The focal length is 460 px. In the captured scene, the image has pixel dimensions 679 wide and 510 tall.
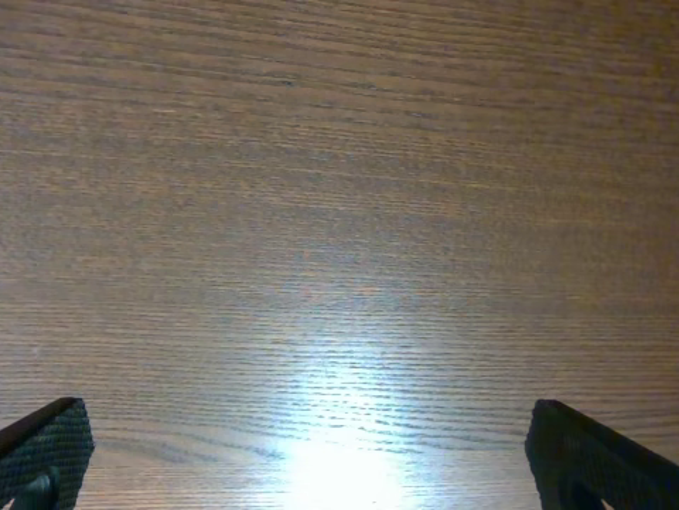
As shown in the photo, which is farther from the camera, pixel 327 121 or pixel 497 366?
pixel 497 366

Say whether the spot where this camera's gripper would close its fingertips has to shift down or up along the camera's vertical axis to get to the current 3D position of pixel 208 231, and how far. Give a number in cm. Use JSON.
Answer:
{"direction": "up", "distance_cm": 4.5}

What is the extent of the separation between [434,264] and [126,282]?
142 millimetres

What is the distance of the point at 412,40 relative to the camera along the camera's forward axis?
0.624 ft

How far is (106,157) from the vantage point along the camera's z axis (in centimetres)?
17.7

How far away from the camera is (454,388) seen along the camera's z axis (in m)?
0.250

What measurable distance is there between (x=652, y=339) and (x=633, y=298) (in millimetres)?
32

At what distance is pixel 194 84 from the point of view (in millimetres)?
176

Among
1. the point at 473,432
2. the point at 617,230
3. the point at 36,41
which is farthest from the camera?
the point at 473,432

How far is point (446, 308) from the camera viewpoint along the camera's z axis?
0.765 ft

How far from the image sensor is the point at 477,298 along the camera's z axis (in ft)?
0.773

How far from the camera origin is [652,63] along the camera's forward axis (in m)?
0.218

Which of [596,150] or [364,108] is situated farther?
[596,150]

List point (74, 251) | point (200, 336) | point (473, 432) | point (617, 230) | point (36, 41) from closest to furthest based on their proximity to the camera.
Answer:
point (36, 41)
point (74, 251)
point (200, 336)
point (617, 230)
point (473, 432)

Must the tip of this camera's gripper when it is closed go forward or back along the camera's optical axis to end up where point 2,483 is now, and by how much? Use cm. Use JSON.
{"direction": "back", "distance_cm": 2.9}

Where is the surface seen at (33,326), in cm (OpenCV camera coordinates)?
(-13.4, 3.1, 19.0)

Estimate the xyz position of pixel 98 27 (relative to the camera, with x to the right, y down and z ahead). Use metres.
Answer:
(-0.090, -0.085, 0.163)

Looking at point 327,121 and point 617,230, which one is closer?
point 327,121

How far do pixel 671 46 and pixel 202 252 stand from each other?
0.754 ft

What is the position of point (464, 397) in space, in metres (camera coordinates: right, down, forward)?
(0.067, 0.077, 0.253)

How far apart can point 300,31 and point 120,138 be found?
0.083 metres

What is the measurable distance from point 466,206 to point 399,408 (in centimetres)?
11.1

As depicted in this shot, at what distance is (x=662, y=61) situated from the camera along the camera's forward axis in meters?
0.219

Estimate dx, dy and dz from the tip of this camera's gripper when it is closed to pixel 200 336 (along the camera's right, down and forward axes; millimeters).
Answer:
(-57, 3, 114)

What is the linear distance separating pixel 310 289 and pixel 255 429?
0.080 m

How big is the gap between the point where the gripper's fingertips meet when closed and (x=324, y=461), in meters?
0.169

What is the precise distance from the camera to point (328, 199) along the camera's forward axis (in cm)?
20.3
